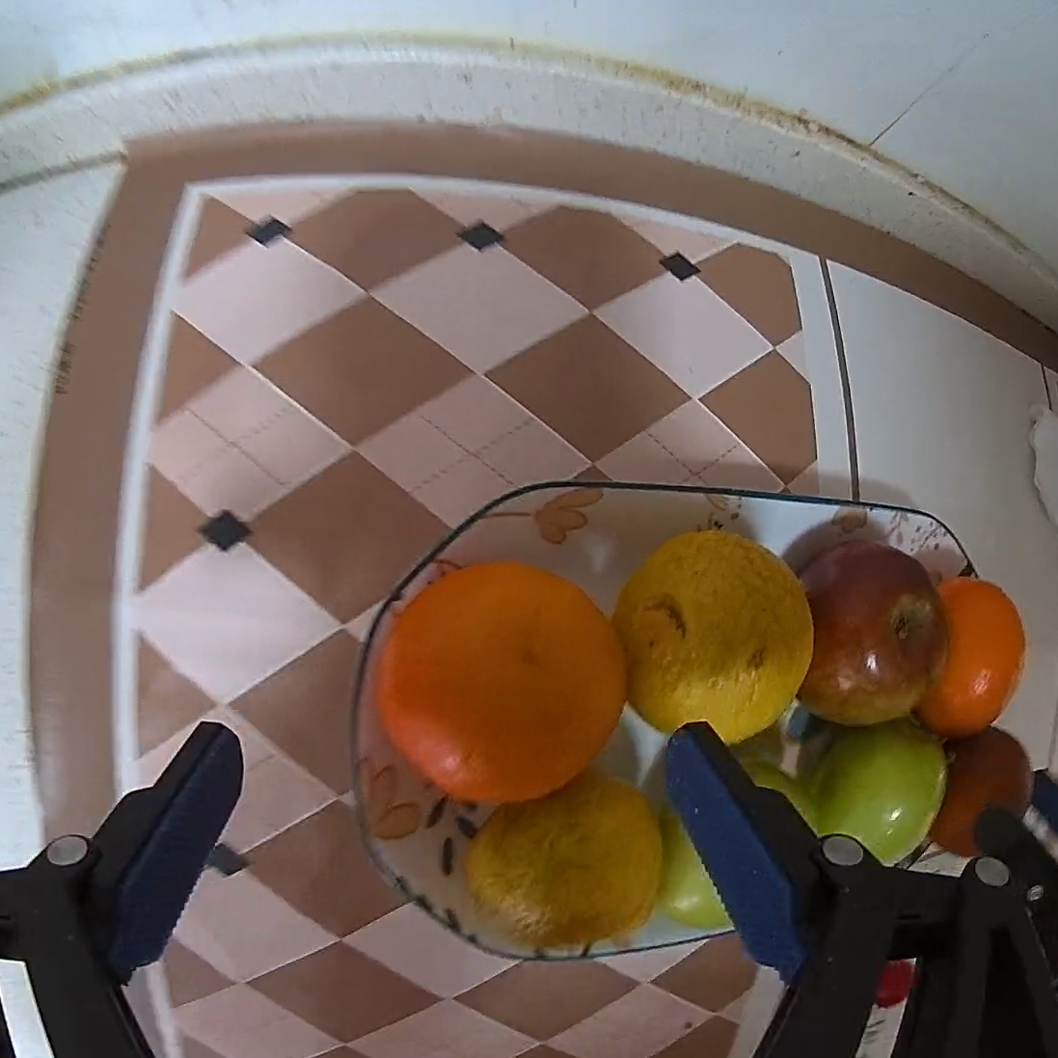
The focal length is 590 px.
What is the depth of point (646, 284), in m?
0.205
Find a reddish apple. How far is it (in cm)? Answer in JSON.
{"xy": [878, 619], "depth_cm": 14.3}
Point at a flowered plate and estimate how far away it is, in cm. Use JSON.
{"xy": [583, 531], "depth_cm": 17.8}
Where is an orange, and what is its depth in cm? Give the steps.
Location: (497, 671)
Edges: (415, 767), (586, 596)
Apparent size = sqrt((586 - 415)**2 + (767 - 596)**2) = 242 px
Physical size ~ 5.9 cm
Distance from the camera = focal length * physical size / apparent size = 590 * 5.9 / 242 = 14.4 cm
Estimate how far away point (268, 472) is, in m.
0.191
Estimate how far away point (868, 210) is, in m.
0.204
